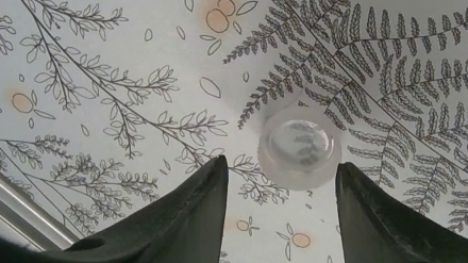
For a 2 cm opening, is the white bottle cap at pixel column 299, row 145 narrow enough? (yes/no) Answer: No
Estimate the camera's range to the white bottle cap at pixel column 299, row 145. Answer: 17.3 cm
